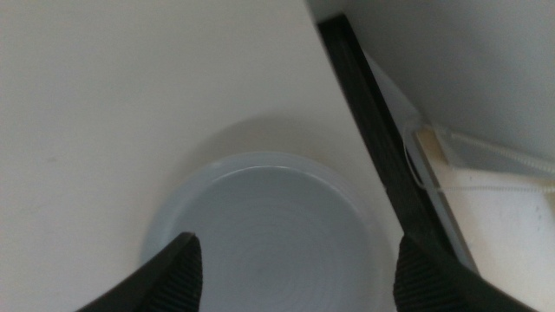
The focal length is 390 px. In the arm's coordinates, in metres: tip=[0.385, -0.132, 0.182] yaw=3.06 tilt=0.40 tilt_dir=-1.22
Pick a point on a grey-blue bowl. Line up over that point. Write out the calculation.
Grey-blue bowl: pixel (270, 226)
Where the gripper would land: (327, 200)
Offset right in the picture ≈ -0.042 m
Offset up in the picture ≈ -0.021 m
Picture right, in the arm's axes = (cos(yaw), sin(yaw)) = (cos(3.06), sin(3.06)) = (-0.997, 0.082)
Picture up, in the arm's axes = (-sin(yaw), cos(yaw)) = (-0.082, -0.997)
Move = offset right × picture right + offset up × picture up = -0.042 × (-0.997, 0.082) + (-0.021) × (-0.082, -0.997) = (0.044, 0.017) m
Target = tip + move = (0.385, -0.132) + (0.044, 0.017) = (0.429, -0.115) m
Length of the move = √(0.044² + 0.017²) = 0.047 m
Lined up before the move (within 0.02 m)? 0.047 ≥ 0.02, so no
